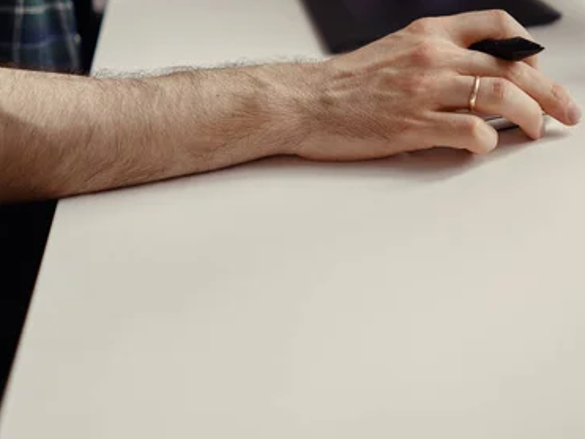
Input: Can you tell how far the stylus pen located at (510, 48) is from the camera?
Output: about 0.956 m
